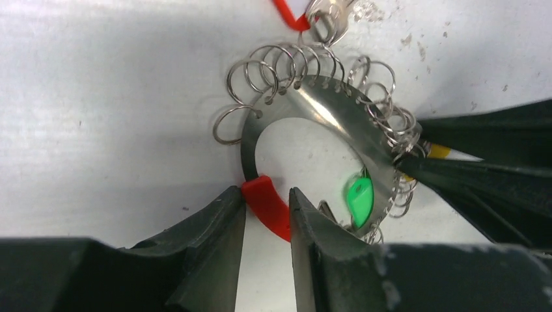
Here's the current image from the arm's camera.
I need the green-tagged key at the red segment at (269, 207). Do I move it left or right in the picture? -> Left
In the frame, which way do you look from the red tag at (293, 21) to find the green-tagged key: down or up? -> Down
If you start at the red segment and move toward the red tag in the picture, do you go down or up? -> Up
